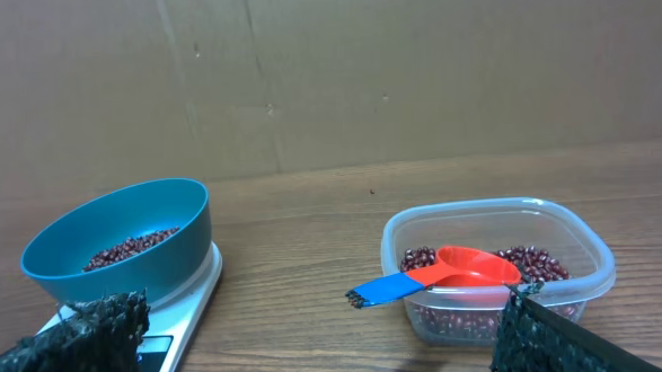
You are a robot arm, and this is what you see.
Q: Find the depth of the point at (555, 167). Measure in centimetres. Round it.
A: 53
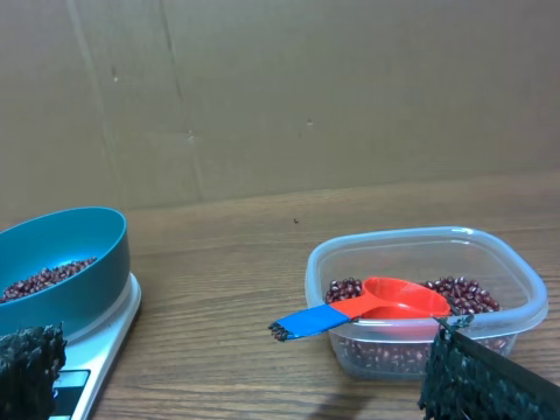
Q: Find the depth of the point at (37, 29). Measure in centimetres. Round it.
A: 54
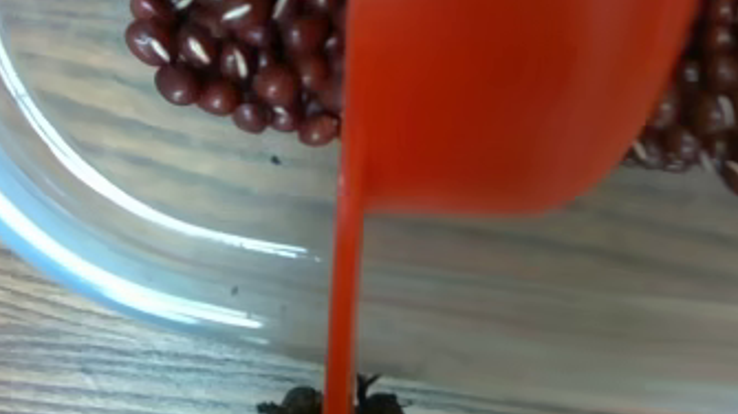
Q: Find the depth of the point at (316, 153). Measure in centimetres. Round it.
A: 15
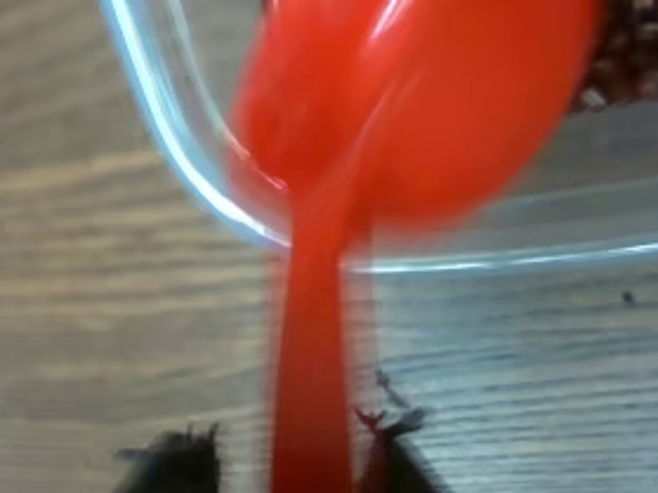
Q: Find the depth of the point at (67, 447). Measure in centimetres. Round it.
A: 27
